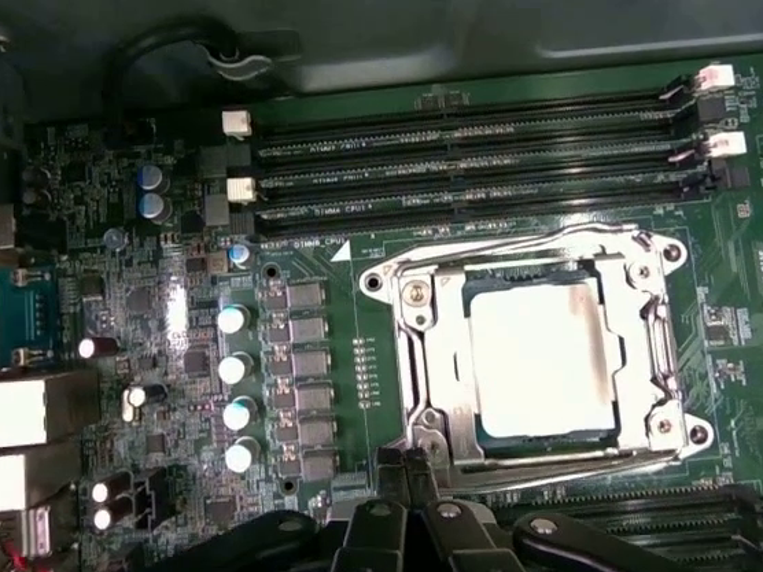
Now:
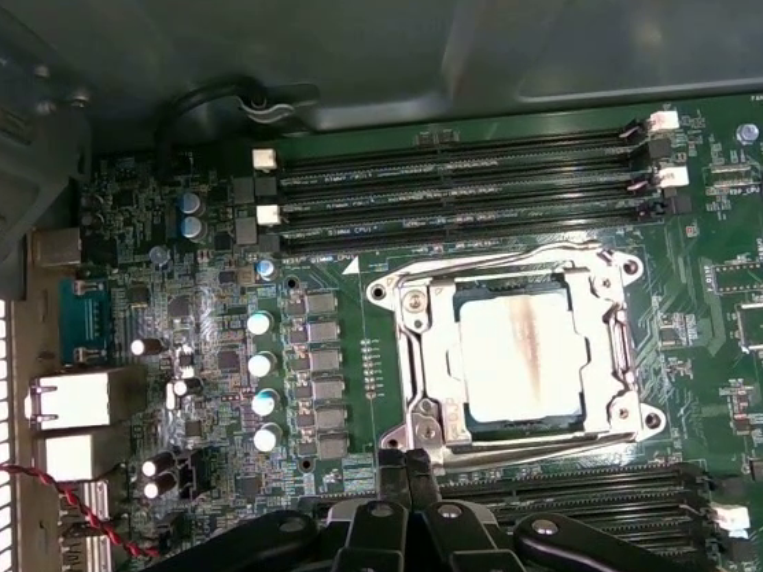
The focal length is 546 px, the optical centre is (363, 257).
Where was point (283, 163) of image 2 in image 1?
[260, 130]
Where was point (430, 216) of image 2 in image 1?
[434, 192]
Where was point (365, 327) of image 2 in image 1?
[358, 323]
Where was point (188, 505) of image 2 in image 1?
[149, 534]
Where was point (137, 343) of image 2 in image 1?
[87, 343]
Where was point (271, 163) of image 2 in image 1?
[244, 129]
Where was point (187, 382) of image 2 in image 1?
[147, 389]
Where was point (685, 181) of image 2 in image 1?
[742, 149]
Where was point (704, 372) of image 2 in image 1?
[759, 377]
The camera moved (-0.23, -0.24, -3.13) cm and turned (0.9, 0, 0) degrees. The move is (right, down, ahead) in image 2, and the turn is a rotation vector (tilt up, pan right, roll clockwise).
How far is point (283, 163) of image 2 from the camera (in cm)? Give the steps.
In image 1: (260, 130)
Lens distortion: small
With the camera's turn undone = (260, 130) rotated by (-0.9, 0, 0) degrees = (260, 139)
Parallax in y = 139 − 163 = -24 px
Pixels from centre = 139 − 257 = -118 px
Depth = (focal length × move down − pixels from centre × move ahead) ÷ parallax = (546 × (-0.24) − (-118) × (-3.13)) ÷ (-24) = (-131.04 − 369.34) ÷ (-24) = -500.38 ÷ (-24) = 20.8 cm
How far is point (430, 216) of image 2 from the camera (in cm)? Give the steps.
In image 1: (434, 192)
Lens distortion: small
With the camera's turn undone = (434, 192) rotated by (-0.9, 0, 0) degrees = (434, 201)
Parallax in y = 201 − 216 = -15 px
Pixels from centre = 201 − 257 = -56 px
Depth = (focal length × move down − pixels from centre × move ahead) ÷ parallax = (546 × (-0.24) − (-56) × (-3.13)) ÷ (-15) = (-131.04 − 175.28) ÷ (-15) = -306.32 ÷ (-15) = 20.4 cm
